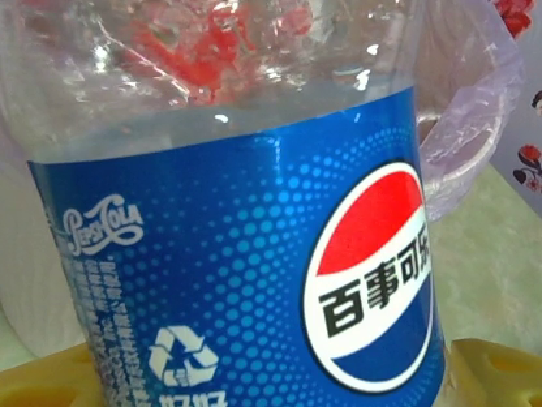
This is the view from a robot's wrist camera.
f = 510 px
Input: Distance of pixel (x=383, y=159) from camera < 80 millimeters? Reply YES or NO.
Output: YES.
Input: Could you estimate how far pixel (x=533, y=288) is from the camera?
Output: Around 623 millimeters.
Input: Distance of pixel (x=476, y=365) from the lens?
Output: Around 78 millimeters.
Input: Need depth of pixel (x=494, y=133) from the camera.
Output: Around 218 millimeters.
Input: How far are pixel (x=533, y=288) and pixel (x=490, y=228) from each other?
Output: Around 89 millimeters.
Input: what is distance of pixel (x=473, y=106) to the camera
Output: Around 223 millimeters.
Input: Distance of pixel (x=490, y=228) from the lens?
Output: Around 656 millimeters.
